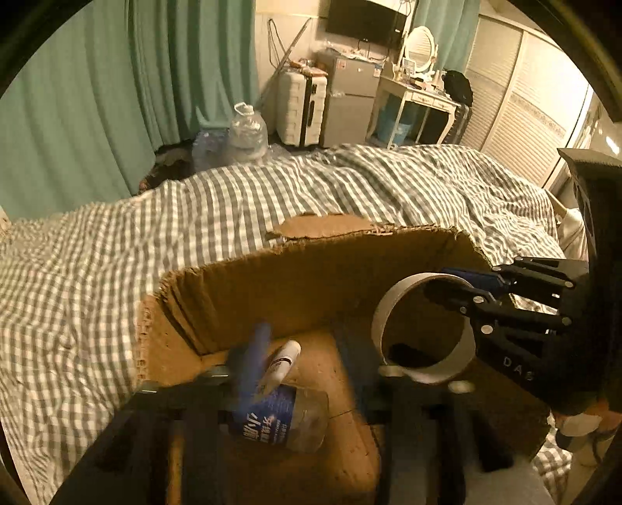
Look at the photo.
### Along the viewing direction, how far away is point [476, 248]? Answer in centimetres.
Approximately 17.8 cm.

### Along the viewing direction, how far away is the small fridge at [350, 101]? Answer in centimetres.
Approximately 148.4 cm.

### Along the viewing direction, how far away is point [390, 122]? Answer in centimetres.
Approximately 177.2 cm.

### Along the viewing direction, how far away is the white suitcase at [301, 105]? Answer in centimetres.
Approximately 140.2 cm.

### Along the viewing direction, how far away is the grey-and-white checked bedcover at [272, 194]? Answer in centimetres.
Approximately 36.9 cm.

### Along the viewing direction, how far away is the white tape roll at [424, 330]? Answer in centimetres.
Approximately 23.6 cm.

